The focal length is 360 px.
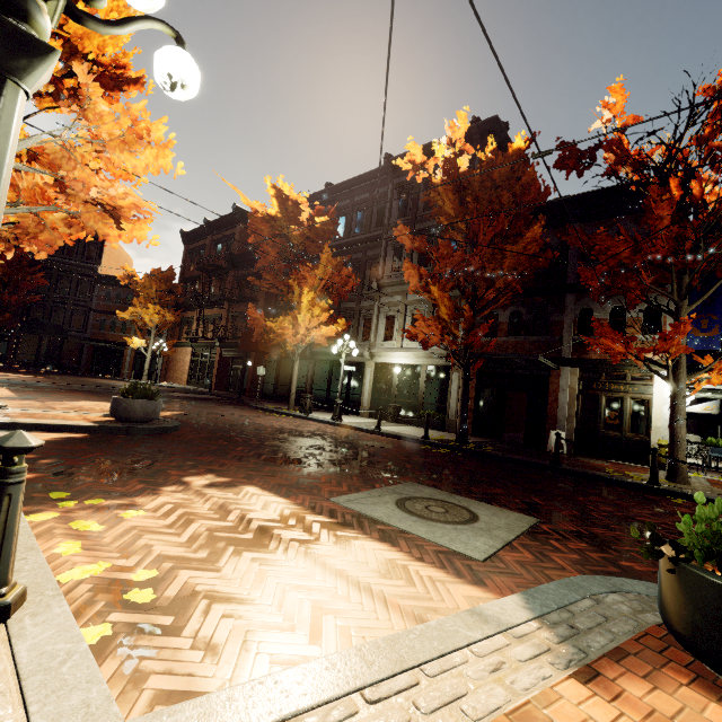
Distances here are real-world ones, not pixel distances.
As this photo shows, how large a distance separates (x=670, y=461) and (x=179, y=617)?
11.2 meters

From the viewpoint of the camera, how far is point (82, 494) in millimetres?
3861

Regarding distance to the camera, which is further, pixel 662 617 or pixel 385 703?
pixel 662 617

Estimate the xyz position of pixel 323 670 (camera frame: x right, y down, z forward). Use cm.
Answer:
(-17, 141, 165)

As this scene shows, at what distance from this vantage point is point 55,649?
159 centimetres

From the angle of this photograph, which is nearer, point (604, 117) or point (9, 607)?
point (9, 607)

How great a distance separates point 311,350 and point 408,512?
18582 mm

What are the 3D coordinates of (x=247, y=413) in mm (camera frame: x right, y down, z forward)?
(-4767, 2206, 15180)

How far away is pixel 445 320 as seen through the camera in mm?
12195

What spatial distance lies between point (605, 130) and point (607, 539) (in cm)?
1025

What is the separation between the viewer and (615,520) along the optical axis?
5.36 meters

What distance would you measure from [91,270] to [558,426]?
41.5 metres

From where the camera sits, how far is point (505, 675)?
1771 millimetres

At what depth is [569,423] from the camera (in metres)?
13.4

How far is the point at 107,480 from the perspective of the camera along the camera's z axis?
14.6 feet

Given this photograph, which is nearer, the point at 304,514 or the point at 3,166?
the point at 3,166

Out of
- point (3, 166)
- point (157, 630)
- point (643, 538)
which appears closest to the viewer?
point (3, 166)

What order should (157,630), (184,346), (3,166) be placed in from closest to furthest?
1. (3,166)
2. (157,630)
3. (184,346)

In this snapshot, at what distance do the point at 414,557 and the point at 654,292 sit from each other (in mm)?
12764

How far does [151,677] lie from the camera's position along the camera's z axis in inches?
66.2

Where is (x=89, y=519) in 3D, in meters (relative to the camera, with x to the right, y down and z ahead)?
(-2.46, 1.44, 3.28)

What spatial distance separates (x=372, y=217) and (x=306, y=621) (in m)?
21.7

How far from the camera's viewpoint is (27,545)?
7.92ft
